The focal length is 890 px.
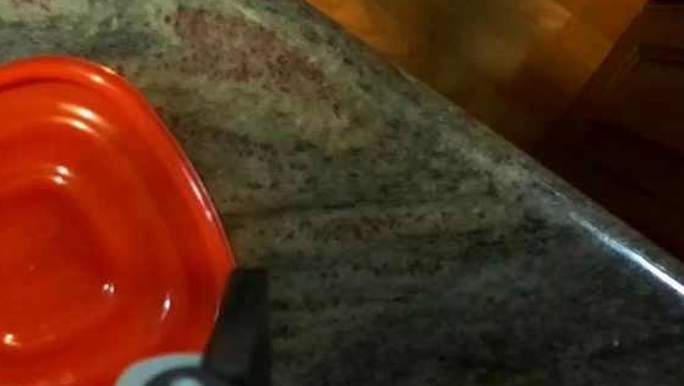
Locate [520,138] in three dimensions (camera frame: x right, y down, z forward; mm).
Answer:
(266, -81, 1326)

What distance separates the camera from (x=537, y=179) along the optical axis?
0.383 metres

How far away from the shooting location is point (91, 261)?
36.8 cm

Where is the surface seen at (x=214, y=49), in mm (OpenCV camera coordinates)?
(-51, -58, 359)

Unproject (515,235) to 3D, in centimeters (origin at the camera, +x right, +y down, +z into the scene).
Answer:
(7.5, 1.8, 38.4)

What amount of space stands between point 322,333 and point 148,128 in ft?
0.380

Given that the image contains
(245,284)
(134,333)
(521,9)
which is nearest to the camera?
(245,284)

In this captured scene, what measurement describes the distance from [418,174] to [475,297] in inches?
2.39

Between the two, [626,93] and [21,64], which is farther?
[626,93]

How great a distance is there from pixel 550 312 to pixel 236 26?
0.184 metres

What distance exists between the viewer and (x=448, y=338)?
0.392 meters

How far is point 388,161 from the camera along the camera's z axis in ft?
1.224

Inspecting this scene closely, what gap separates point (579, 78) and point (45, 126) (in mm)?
1075

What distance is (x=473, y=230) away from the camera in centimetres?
38.2

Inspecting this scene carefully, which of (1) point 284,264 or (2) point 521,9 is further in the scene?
(2) point 521,9

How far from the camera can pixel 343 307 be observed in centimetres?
38.6

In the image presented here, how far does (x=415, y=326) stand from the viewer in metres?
0.390

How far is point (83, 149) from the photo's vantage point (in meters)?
0.355

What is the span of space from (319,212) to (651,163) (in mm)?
658

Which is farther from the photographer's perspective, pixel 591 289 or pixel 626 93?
pixel 626 93

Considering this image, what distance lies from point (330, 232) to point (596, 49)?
102.3 centimetres

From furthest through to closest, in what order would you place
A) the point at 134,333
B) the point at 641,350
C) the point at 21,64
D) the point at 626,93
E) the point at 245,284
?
1. the point at 626,93
2. the point at 641,350
3. the point at 134,333
4. the point at 21,64
5. the point at 245,284

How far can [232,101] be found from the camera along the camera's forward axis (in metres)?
0.364
